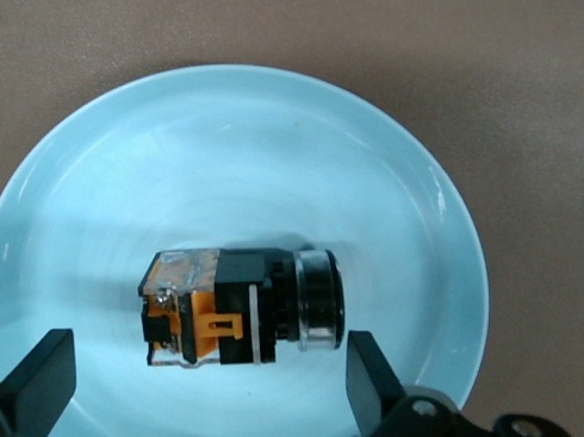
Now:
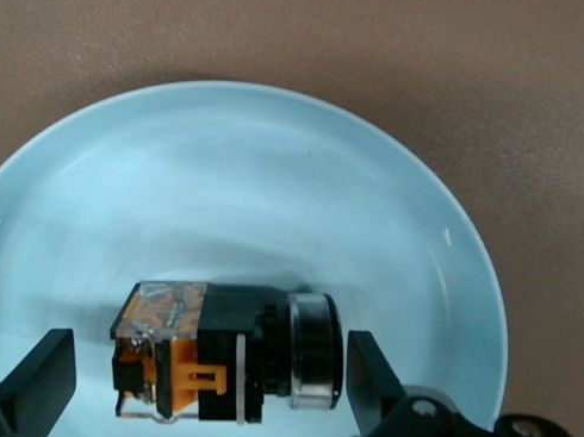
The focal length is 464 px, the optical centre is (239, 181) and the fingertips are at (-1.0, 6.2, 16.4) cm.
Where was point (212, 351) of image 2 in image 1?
[228, 302]
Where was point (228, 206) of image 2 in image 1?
[232, 178]
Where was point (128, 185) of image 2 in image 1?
[139, 166]
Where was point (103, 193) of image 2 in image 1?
[116, 175]
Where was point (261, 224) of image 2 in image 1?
[264, 192]
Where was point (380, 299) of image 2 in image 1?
[374, 252]
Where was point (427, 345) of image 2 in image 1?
[418, 291]
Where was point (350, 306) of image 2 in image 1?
[348, 259]
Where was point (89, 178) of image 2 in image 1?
[104, 163]
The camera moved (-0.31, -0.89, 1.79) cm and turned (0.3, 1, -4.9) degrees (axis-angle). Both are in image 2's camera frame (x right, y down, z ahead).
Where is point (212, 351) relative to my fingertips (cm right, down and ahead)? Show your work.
Same point in image 1: (228, 302)
Lens distortion: small
With the camera's turn undone = (228, 302) rotated by (-0.3, -1, 4.9) degrees = (209, 303)
Disparity in y = 303 - 351 = -48 px
Pixels from centre = 303 - 181 = 122 px
Depth = (focal length * move down - pixels from centre * move ahead) / disparity = (464 * (-0.89) - 122 * 1.79) / (-48) = (-412.96 - 218.38) / (-48) = -631.34 / (-48) = 13.2 cm
Right of the camera = (x - centre x) * depth / focal length = (212 - 239) * 13.2 / 464 = -0.8 cm
Down from the camera = (y - centre y) * depth / focal length = (351 - 181) * 13.2 / 464 = 4.8 cm
Offset = (right, down, depth) - fingertips = (-0.8, 4.8, 13.2) - (-1.0, 6.2, 16.4) = (0.2, -1.4, -3.2) cm
Between the fingers? maybe
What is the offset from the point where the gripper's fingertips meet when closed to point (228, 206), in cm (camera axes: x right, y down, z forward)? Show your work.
Same point in image 1: (232, 178)
Lens distortion: small
With the camera's turn undone = (232, 178) rotated by (-0.3, -1, 4.9) degrees = (224, 179)
Disparity in y = 179 - 206 = -27 px
Pixels from centre = 179 - 181 = -2 px
Depth = (focal length * move down - pixels from centre * move ahead) / disparity = (464 * (-0.89) - (-2) * 1.79) / (-27) = (-412.96 - (-3.58)) / (-27) = -409.38 / (-27) = 15.2 cm
Right of the camera = (x - centre x) * depth / focal length = (228 - 239) * 15.2 / 464 = -0.4 cm
Down from the camera = (y - centre y) * depth / focal length = (206 - 181) * 15.2 / 464 = 0.8 cm
Offset = (right, down, depth) - fingertips = (-0.4, 0.8, 15.2) - (-1.0, 6.2, 16.4) = (0.6, -5.4, -1.2) cm
Between the fingers? no
